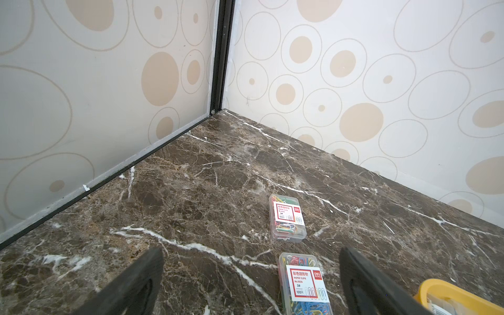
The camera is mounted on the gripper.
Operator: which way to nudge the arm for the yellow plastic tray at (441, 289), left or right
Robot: right
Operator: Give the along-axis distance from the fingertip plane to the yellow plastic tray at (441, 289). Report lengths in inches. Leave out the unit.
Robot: 2.2
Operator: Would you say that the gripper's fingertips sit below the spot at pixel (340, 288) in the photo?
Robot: no
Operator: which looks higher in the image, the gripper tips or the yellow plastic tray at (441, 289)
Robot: the gripper tips
